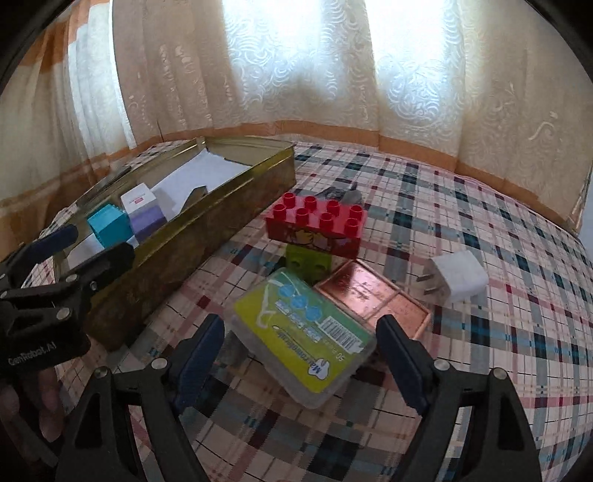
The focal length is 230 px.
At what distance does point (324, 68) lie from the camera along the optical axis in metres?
0.284

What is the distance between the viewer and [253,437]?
9.3cm

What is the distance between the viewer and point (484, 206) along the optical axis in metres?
0.243

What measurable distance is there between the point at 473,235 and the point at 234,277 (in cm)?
25.1

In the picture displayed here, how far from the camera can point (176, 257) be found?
158 mm

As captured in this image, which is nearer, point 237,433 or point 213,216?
point 237,433

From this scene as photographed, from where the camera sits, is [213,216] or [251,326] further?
[213,216]

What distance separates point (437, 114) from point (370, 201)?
20.8 centimetres

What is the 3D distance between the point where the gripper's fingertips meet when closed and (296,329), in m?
0.015

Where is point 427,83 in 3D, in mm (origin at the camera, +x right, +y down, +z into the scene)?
(191, -256, 227)

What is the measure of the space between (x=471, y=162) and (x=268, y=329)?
407 millimetres

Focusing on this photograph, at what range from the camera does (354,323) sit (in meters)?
0.116

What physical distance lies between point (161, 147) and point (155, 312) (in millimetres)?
570

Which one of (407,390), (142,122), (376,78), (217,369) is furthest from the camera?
(142,122)

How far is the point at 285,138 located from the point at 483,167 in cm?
38.5

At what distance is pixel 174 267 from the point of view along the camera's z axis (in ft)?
0.522

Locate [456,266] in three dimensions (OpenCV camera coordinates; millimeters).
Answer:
(121, 8, 145)

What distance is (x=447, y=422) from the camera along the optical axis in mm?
40

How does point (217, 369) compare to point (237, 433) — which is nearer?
point (237, 433)

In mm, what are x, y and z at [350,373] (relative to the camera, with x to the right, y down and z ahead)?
(26, 59, 101)

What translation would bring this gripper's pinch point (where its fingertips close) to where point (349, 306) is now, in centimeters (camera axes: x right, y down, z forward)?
(2.9, -0.6, 0.3)

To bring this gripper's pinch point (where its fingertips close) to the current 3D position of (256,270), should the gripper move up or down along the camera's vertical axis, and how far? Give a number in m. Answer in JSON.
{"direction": "up", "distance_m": 0.025}

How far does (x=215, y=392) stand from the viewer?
11.1cm

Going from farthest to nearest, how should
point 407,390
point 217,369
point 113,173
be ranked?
point 113,173 → point 217,369 → point 407,390

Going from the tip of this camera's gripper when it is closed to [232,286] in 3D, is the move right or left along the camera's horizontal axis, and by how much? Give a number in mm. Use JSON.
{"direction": "left", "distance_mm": 52}

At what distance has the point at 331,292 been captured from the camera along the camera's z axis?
139mm

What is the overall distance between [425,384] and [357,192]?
0.530ft
